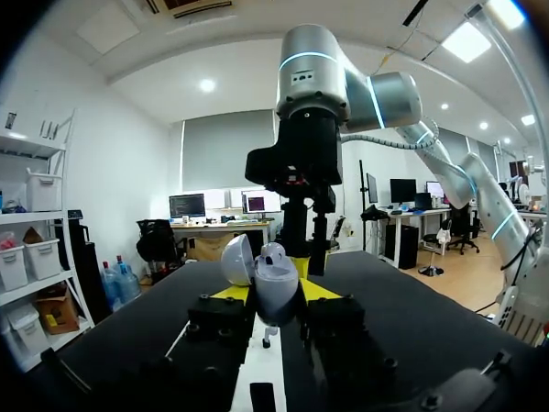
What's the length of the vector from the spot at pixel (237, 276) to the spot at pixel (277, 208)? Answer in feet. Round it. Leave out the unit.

9

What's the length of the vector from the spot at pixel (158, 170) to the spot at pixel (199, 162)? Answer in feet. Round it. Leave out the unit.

2

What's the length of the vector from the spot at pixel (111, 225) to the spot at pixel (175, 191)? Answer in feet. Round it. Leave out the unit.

5

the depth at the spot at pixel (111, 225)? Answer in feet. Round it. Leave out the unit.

5

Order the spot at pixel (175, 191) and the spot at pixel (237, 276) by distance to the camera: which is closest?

spot at pixel (237, 276)

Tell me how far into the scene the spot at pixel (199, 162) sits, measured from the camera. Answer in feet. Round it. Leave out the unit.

10

